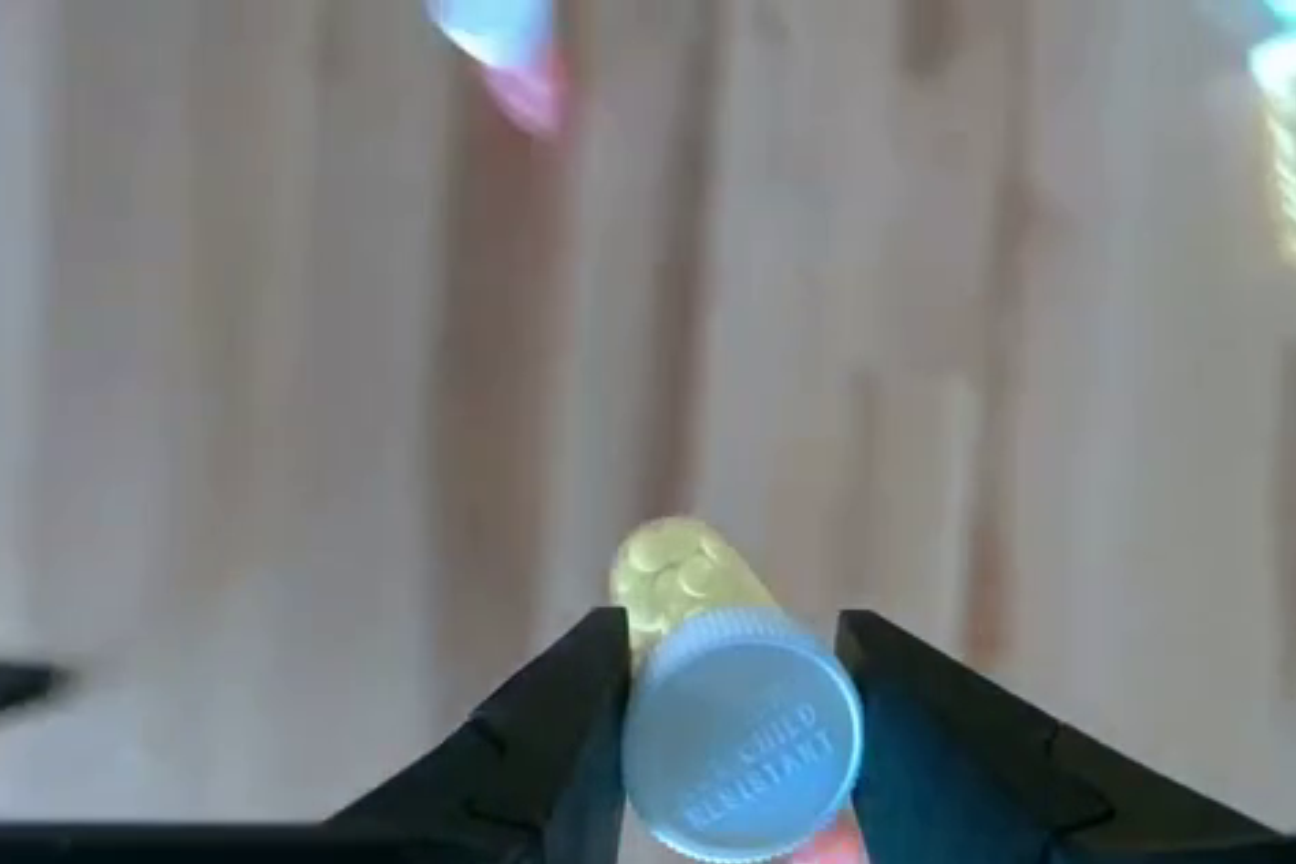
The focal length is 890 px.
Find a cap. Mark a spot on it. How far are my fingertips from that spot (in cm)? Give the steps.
Where the fingertips would meet: pixel (749, 654), depth ≈ 11.0 cm
Cap: pixel (745, 720), depth ≈ 8.7 cm
Ahead = object depth - fingertip depth = 8.7 - 11.0 = -2.3 cm
Right of the fingertips ≈ -0.3 cm
Down from the fingertips ≈ 0.3 cm
Straight-line distance = sqrt(ahead^2 + right^2 + down^2) = sqrt((-2.3)^2 + (-0.3)^2 + 0.3^2) = 2.3 cm
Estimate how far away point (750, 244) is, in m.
0.283
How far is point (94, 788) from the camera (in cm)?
29.6
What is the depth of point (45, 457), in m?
0.294
